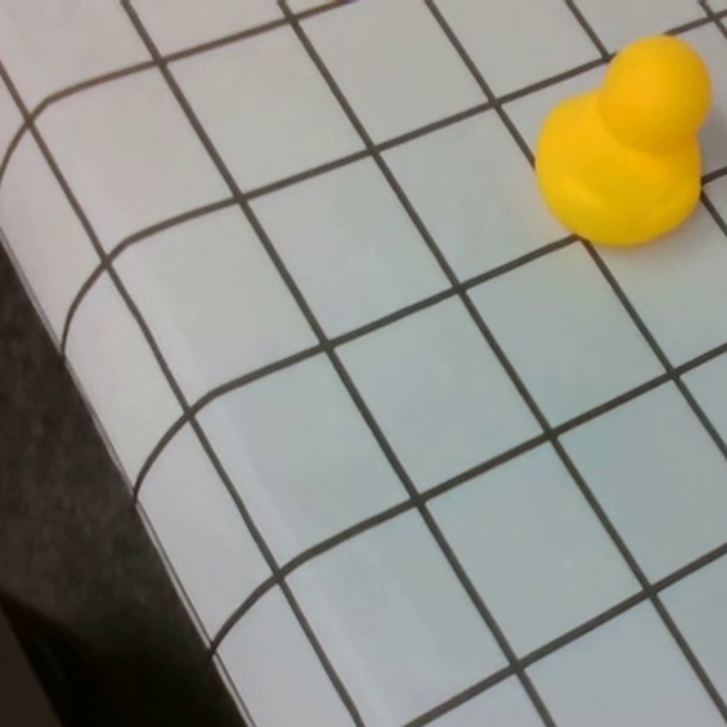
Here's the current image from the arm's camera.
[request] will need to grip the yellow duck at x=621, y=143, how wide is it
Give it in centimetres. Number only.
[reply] 4.5
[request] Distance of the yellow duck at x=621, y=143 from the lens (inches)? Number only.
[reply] 12.0
